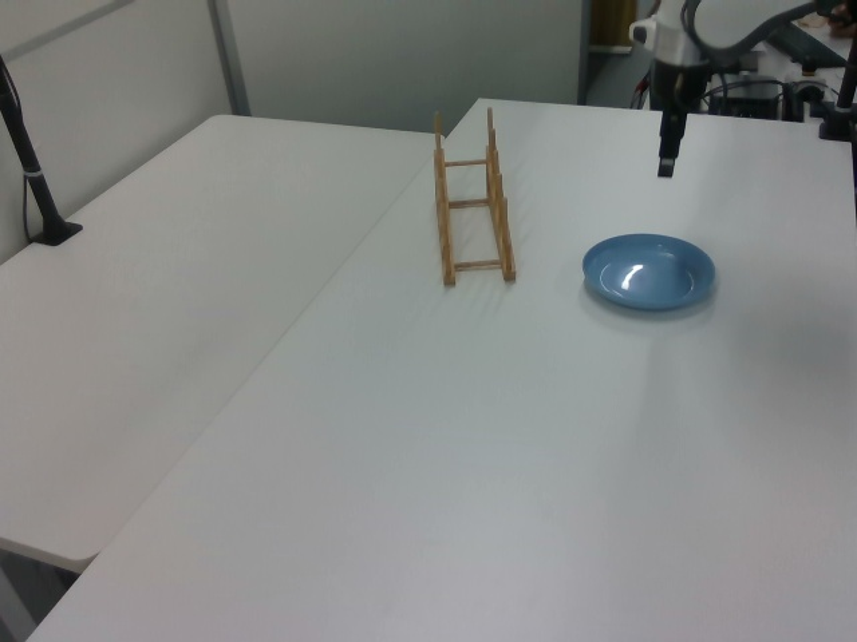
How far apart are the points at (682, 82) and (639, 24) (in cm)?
10.7
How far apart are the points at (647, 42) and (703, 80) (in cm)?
9.6
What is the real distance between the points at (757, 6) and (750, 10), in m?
0.008
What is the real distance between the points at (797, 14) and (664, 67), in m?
0.235
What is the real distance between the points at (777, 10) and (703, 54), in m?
0.178
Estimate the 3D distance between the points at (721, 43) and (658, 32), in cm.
15.8
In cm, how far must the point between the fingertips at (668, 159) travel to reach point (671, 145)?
4.4
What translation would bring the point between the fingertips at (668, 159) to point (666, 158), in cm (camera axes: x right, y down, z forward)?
-2.2, 1.0, -6.1
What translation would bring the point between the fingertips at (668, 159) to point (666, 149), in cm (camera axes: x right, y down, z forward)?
-2.8, 0.1, -8.3
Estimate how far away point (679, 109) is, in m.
1.164
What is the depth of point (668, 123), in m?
1.151
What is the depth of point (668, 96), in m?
1.160
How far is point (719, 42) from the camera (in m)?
0.979
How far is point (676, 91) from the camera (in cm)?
115.0
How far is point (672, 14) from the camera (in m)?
1.087
